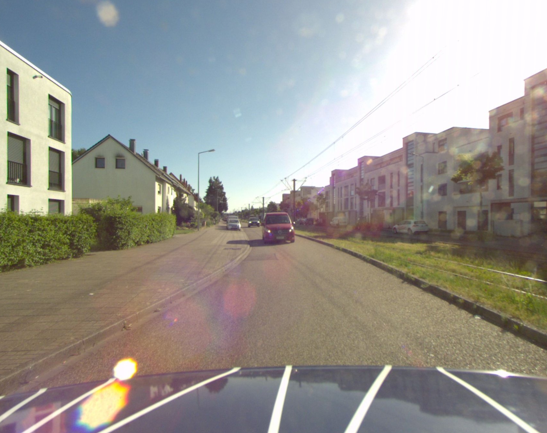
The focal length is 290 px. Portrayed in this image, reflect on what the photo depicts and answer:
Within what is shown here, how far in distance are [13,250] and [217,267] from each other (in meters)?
5.29

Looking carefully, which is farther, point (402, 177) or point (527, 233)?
point (402, 177)

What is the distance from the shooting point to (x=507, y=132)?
25.3m

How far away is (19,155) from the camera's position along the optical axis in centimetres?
1499

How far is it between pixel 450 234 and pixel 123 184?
3501cm

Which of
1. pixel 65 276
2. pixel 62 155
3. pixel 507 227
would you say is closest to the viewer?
pixel 65 276

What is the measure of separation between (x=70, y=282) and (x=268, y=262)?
5933 mm

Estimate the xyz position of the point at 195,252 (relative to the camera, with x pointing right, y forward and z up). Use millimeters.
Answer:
(-3417, 13306, -1608)

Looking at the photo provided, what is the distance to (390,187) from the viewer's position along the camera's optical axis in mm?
45367

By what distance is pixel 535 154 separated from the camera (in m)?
23.2

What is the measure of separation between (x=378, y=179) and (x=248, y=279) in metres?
46.0

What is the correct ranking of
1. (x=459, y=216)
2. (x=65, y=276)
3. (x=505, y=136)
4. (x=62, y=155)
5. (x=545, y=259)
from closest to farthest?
(x=65, y=276), (x=545, y=259), (x=62, y=155), (x=505, y=136), (x=459, y=216)

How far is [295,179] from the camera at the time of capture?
141ft

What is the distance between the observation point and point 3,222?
772cm

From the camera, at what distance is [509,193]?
2511 cm

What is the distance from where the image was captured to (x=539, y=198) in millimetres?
19174

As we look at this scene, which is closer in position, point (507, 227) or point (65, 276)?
point (65, 276)

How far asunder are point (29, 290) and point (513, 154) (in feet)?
109

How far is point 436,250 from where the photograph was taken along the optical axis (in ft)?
46.2

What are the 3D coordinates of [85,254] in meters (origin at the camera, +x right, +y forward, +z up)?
(-6.69, 10.92, -1.37)

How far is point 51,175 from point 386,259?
59.9 feet

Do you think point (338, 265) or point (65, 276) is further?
point (338, 265)

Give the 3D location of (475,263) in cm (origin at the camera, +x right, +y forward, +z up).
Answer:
(698, 971, -163)
